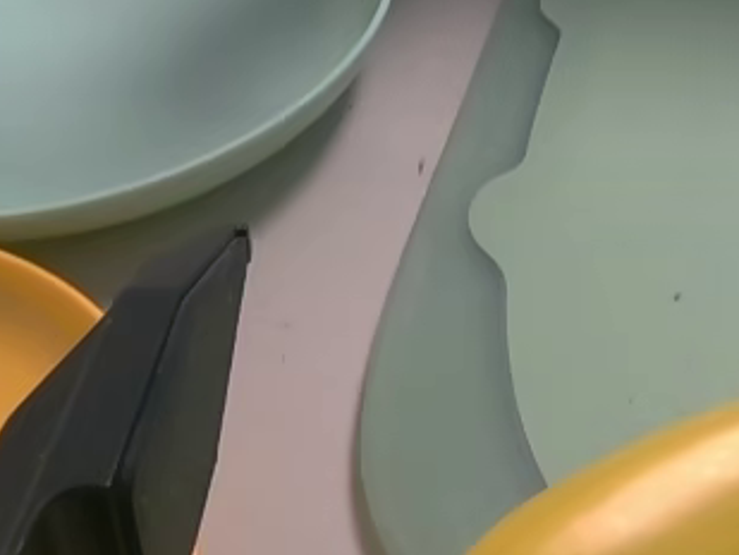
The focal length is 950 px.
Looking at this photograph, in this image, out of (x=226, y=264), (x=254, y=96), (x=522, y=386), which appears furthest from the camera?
(x=254, y=96)

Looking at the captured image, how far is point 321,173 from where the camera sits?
0.860 feet

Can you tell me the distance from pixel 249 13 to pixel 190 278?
0.220m

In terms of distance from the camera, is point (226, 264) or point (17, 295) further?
point (17, 295)

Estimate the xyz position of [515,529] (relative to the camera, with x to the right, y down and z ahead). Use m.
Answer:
(0.024, 0.041, 0.154)

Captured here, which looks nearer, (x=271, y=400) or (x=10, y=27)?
(x=271, y=400)

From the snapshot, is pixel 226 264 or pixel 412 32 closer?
pixel 226 264

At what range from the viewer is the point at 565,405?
0.205 metres

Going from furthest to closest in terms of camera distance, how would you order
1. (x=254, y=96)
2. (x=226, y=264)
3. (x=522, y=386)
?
1. (x=254, y=96)
2. (x=522, y=386)
3. (x=226, y=264)

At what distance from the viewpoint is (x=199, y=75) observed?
0.950ft

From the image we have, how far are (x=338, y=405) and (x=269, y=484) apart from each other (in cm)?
2.3

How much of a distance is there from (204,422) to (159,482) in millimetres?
19

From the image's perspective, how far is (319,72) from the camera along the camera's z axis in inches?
11.09

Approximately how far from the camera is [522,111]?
0.888ft

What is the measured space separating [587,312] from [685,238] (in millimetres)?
35

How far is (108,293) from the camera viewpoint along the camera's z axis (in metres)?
0.241

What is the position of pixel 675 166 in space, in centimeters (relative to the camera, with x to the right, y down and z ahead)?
(8.3, -3.0, 24.9)

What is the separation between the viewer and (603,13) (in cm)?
29.8

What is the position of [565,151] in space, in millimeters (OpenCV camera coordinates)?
(54, -35, 257)

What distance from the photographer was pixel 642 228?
0.774ft

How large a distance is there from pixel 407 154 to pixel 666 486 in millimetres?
135

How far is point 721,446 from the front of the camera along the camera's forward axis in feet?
0.517

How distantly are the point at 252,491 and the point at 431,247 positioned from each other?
76mm
